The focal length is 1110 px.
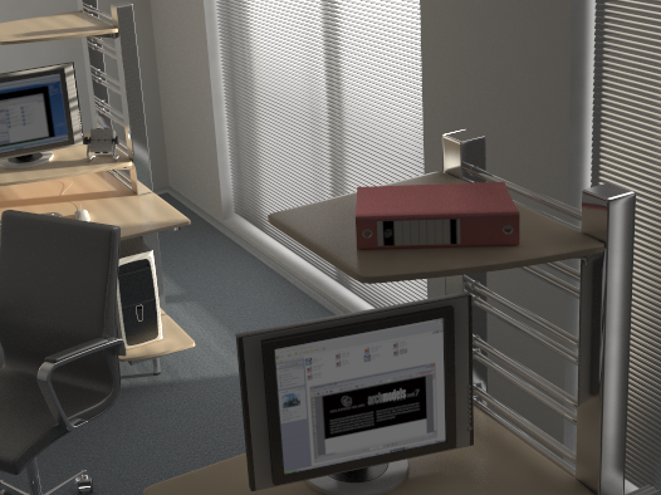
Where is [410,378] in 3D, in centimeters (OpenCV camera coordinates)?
(17, 28, 247)

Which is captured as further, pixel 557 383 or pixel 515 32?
pixel 557 383

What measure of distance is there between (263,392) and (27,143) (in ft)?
8.95

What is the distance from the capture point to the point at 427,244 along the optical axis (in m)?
2.27

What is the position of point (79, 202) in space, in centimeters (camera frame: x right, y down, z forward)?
(-108, -19, 475)

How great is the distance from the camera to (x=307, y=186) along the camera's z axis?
5444 mm

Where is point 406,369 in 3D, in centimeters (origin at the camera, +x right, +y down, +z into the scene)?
(16, 26, 246)

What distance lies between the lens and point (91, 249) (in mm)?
3640

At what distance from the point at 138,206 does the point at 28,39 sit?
2.74ft

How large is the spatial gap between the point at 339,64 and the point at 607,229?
2.77 metres

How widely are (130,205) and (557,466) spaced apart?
102 inches

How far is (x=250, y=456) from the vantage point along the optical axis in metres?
2.43

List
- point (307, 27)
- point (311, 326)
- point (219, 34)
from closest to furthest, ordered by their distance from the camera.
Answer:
1. point (311, 326)
2. point (307, 27)
3. point (219, 34)

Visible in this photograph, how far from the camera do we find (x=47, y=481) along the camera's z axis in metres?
4.13

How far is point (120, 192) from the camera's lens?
4841 mm

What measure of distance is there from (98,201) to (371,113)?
123 centimetres

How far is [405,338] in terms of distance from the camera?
2.43 metres

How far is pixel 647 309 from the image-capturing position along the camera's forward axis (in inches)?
142

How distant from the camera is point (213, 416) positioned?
451 cm

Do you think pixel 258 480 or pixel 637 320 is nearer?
pixel 258 480

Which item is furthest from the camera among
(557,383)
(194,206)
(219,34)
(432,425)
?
(194,206)

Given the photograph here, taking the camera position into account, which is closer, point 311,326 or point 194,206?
point 311,326

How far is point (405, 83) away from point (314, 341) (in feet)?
7.51
